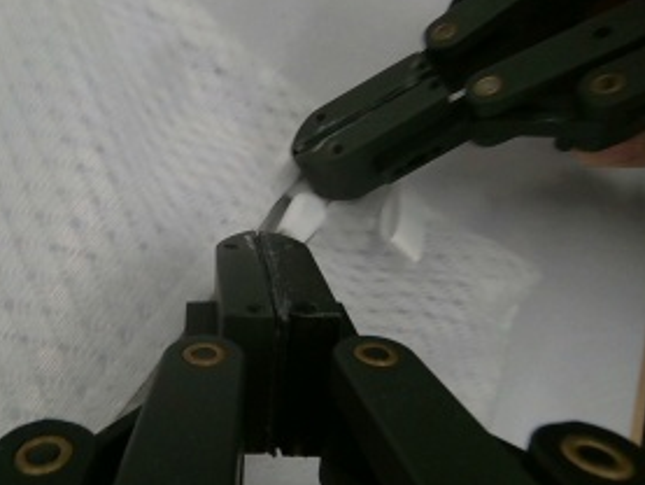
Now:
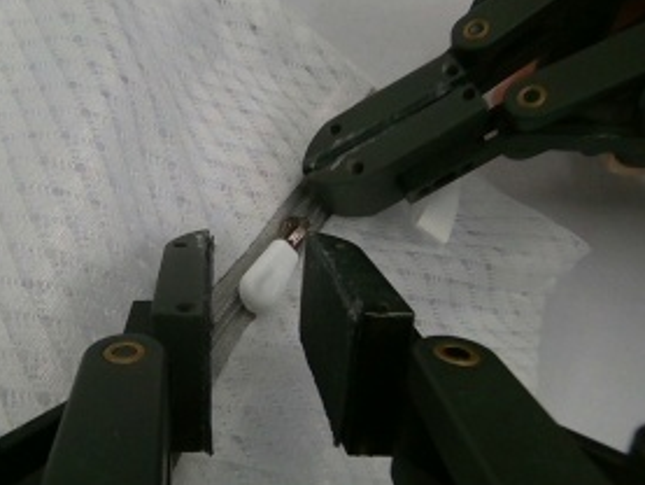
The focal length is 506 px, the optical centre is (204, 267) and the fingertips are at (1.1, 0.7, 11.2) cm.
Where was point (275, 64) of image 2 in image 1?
[238, 106]
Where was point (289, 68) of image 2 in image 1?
[252, 110]
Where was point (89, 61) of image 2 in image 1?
[51, 107]
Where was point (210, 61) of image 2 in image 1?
[176, 103]
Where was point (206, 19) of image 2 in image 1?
[172, 64]
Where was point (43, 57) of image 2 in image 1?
[9, 104]
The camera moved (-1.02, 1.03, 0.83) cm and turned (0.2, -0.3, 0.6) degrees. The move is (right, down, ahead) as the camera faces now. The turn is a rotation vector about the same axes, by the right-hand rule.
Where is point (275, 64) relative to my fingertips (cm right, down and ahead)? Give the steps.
Match in image 1: (238, 106)
Lens distortion: small
Without the rotation = (238, 106) rotated by (-0.2, 0.3, -0.6) degrees = (239, 108)
Disparity in y = 108 - 64 = 44 px
Pixels from centre = 108 - 267 = -159 px
Depth = (focal length · move down - pixels from centre · move ahead) / disparity = (506 · 1.03 - (-159) · 0.83) / 44 = (521.18 - (-131.97)) / 44 = 653.15 / 44 = 14.8 cm
Right of the camera = (x - centre x) · depth / focal length = (275 - 204) · 14.8 / 506 = 2.1 cm
Down from the camera = (y - centre y) · depth / focal length = (64 - 267) · 14.8 / 506 = -5.9 cm
From the fingertips = (right, down, depth) - fingertips = (2.1, -5.9, 14.8) - (1.1, 0.7, 11.2) = (1.0, -6.6, 3.6) cm
Between the fingers? no
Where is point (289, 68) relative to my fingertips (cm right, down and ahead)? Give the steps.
Match in image 1: (252, 110)
Lens distortion: small
Without the rotation = (252, 110) rotated by (-0.2, 0.3, -0.6) degrees = (253, 111)
Disparity in y = 111 - 68 = 43 px
Pixels from centre = 111 - 267 = -156 px
Depth = (focal length · move down - pixels from centre · move ahead) / disparity = (506 · 1.03 - (-156) · 0.83) / 43 = (521.18 - (-129.48)) / 43 = 650.66 / 43 = 15.1 cm
Right of the camera = (x - centre x) · depth / focal length = (289 - 204) · 15.1 / 506 = 2.5 cm
Down from the camera = (y - centre y) · depth / focal length = (68 - 267) · 15.1 / 506 = -5.9 cm
From the fingertips = (right, down, depth) - fingertips = (2.5, -5.9, 15.1) - (1.1, 0.7, 11.2) = (1.4, -6.6, 3.9) cm
Between the fingers? no
